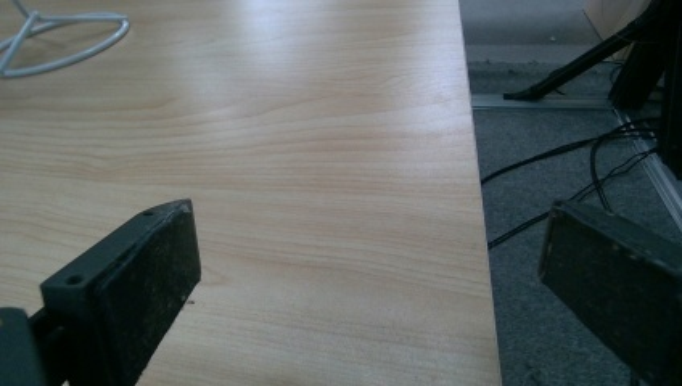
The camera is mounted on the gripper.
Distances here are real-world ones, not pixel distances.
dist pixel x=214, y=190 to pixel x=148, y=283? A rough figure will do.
About 11cm.
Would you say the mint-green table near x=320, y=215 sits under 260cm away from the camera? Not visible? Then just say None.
None
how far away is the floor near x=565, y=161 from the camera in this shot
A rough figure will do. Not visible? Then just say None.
About 112cm.
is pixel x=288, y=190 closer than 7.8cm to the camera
No.
